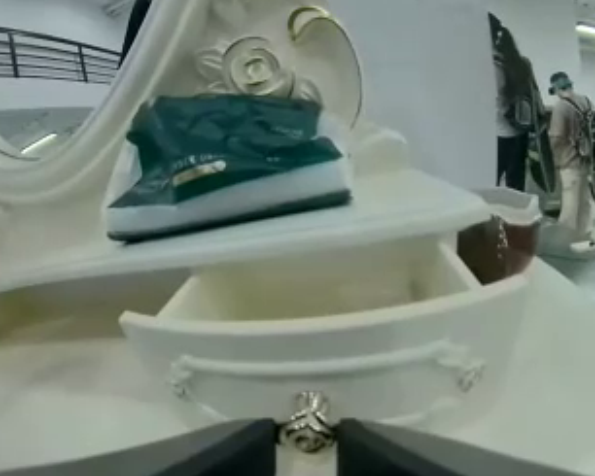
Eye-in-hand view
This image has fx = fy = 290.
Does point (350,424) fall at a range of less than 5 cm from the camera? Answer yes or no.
No
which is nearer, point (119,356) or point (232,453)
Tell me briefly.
Point (232,453) is closer to the camera.
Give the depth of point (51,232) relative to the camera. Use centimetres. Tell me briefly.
Somewhere near 30.6 cm.
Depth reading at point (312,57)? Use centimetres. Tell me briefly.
Point (312,57) sits about 23.0 cm away.
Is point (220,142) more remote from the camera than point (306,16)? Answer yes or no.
No
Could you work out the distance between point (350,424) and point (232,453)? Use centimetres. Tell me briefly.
It's about 4.3 cm.
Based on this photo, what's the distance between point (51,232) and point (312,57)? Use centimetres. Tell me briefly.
Just about 35.5 cm.
